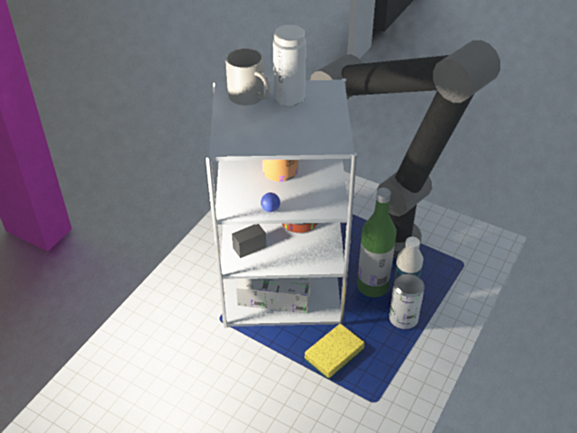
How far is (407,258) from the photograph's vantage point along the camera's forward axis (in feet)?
5.461

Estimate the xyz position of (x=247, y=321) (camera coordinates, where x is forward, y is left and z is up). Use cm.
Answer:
(170.4, 9.4, -24.0)

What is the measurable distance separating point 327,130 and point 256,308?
1.691ft

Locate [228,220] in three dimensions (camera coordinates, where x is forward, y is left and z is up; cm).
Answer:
(147.2, 11.9, -0.8)

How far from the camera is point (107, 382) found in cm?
159.9

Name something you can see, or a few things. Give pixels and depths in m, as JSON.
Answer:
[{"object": "mug", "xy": [246, 78], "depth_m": 1.428}, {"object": "sponge", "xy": [334, 351], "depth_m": 1.624}]

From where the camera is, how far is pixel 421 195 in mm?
1748

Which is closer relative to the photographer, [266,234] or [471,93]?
[471,93]

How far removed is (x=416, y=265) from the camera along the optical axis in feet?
5.478

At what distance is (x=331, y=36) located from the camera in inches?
168.98

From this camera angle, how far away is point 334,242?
1.656 metres

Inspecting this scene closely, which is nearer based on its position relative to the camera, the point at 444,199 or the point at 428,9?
the point at 444,199

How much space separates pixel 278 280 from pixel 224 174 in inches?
11.56

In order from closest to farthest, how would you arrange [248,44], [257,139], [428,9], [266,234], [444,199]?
[257,139] < [266,234] < [444,199] < [248,44] < [428,9]

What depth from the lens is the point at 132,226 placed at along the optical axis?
10.433 feet

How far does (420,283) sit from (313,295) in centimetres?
26.5

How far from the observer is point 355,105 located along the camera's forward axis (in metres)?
3.805

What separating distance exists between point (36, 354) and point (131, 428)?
4.359 feet
